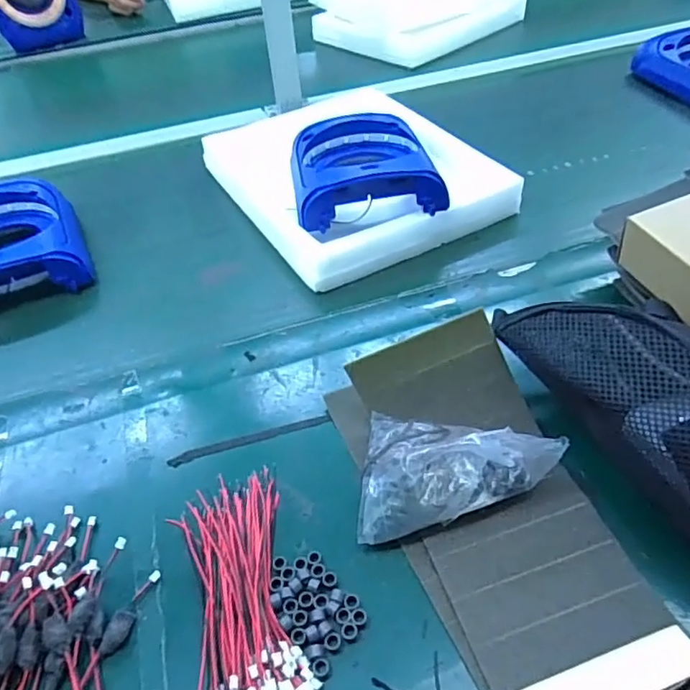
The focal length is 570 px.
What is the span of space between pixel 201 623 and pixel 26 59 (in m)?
1.170

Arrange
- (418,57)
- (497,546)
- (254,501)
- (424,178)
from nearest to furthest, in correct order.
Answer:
(497,546) → (254,501) → (424,178) → (418,57)

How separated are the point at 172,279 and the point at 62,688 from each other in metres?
0.418

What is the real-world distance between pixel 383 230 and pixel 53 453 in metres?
0.384

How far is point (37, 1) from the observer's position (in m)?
1.097

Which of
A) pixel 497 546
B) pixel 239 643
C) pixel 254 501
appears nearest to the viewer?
pixel 239 643

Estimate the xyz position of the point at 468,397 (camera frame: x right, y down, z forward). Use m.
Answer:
(0.101, 0.043, 0.467)

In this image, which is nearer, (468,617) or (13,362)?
(468,617)

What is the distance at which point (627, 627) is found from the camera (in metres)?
0.350

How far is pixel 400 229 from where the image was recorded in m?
0.623

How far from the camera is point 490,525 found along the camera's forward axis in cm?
40.8

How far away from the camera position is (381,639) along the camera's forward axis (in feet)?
1.188

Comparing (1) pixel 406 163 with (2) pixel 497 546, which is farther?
(1) pixel 406 163

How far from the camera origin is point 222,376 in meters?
0.539

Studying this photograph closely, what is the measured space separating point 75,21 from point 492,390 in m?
1.185

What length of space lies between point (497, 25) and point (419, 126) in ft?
1.572

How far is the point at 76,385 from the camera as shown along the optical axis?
0.541 metres

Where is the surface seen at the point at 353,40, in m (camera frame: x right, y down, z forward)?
(0.016, -0.578, 1.088)

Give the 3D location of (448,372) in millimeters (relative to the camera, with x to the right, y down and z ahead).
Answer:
(84, 22, 466)

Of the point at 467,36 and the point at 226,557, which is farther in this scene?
the point at 467,36

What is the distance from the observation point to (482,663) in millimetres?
343

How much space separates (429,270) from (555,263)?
0.438ft

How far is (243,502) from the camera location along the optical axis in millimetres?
437
